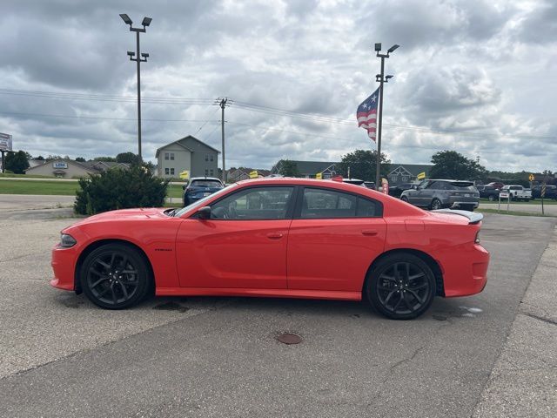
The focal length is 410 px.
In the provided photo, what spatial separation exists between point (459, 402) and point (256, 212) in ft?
8.37

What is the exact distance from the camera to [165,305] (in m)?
4.59

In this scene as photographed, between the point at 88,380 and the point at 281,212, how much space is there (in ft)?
7.70

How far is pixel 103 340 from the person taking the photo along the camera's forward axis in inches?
142

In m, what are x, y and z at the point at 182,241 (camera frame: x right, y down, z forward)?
(-1.01, 0.34, 4.30)

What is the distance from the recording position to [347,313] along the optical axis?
14.8ft

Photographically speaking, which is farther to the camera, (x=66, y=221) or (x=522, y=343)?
(x=66, y=221)

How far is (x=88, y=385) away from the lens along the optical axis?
287 cm

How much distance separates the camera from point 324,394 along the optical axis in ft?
9.30

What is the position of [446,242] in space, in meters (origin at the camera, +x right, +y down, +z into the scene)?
(1.76, 0.35, 4.30)

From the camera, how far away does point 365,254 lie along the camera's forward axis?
4.28 meters

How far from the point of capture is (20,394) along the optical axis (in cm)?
272

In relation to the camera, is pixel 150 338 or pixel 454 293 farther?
pixel 454 293

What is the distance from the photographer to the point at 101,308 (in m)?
4.42

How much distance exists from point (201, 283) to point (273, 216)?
1054mm

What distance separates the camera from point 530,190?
42.0 meters

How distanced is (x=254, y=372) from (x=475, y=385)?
164cm

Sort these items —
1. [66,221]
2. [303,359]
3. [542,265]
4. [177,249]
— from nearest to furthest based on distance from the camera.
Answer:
[303,359], [177,249], [542,265], [66,221]

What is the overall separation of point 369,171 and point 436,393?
79238mm

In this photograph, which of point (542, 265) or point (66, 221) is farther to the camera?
point (66, 221)

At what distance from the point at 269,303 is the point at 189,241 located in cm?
121

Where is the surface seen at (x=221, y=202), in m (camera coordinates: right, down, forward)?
(-0.62, -0.07, 4.47)

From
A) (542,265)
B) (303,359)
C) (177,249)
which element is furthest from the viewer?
(542,265)
